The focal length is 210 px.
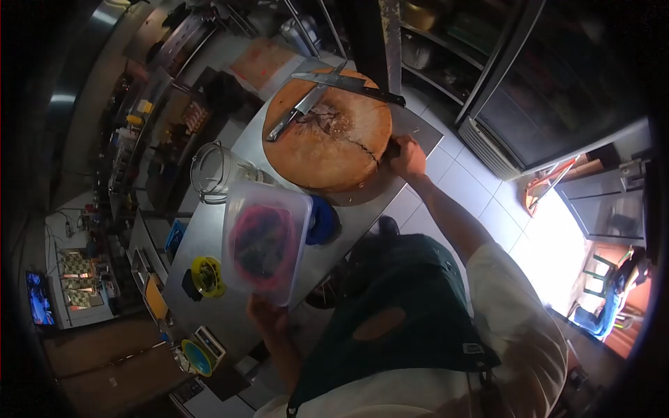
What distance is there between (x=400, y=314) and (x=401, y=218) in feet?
3.944

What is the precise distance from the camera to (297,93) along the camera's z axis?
1.960ft

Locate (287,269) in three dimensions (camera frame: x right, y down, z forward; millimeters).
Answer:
(-87, 115, 394)

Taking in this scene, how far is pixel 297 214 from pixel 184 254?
839 mm

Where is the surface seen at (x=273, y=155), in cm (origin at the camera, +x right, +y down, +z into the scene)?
(-17.7, -16.2, 60.4)

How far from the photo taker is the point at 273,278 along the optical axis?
15.64 inches

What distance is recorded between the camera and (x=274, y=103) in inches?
24.27

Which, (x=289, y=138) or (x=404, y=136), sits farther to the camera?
(x=289, y=138)

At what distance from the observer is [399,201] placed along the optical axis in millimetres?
1478

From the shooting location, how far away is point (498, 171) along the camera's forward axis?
3.758 feet

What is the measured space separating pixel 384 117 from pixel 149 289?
1.656m

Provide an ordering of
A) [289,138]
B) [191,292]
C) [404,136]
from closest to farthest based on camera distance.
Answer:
1. [404,136]
2. [289,138]
3. [191,292]

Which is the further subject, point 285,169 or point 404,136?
point 285,169

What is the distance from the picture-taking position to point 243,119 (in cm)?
182.8

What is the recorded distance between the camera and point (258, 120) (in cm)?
72.5

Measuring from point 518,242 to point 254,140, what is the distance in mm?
1840

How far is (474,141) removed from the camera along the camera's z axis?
44.89 inches

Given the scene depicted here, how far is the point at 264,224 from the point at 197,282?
0.658m

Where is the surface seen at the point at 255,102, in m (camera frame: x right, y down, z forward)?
(-0.736, -1.021, 1.750)

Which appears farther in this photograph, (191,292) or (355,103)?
(191,292)

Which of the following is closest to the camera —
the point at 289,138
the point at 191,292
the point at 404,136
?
the point at 404,136

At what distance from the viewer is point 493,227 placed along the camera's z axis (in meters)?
1.235

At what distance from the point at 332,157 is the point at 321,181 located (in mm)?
71
